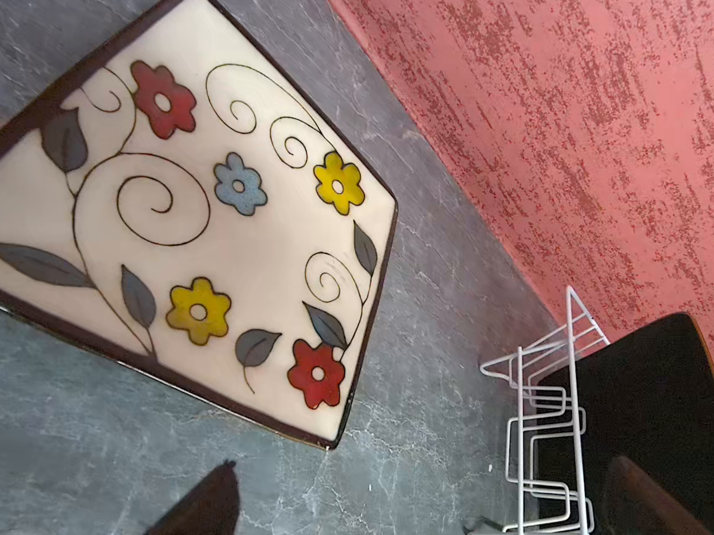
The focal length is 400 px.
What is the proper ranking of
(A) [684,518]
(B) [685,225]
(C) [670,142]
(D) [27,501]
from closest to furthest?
1. (A) [684,518]
2. (D) [27,501]
3. (C) [670,142]
4. (B) [685,225]

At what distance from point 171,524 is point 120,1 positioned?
0.281 m

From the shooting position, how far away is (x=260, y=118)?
0.297 meters

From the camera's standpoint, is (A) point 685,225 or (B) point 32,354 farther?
(A) point 685,225

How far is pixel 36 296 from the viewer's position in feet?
0.609

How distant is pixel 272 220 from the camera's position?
0.932ft

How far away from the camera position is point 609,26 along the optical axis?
13.61 inches

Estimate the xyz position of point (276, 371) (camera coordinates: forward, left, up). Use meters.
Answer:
(0.255, 0.045, -0.058)

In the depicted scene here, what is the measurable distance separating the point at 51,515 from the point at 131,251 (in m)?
0.106

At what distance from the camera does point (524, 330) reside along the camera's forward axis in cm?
53.6

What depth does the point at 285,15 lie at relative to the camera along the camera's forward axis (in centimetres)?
35.8

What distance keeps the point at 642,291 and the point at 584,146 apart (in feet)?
0.900

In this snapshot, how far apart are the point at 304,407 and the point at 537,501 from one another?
1.098ft

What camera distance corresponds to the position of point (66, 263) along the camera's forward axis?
19.9 centimetres

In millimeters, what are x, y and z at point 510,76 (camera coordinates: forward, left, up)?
(413, -169, 197)

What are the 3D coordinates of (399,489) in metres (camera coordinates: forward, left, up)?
(0.309, -0.035, -0.157)

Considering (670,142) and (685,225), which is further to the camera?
(685,225)

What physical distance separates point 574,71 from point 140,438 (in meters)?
0.457

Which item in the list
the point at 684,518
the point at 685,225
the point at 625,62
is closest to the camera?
the point at 684,518

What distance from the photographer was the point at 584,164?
1.485 feet

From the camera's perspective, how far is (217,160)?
26.7 centimetres

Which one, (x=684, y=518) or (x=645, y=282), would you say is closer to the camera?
(x=684, y=518)

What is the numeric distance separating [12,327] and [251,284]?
0.104 m
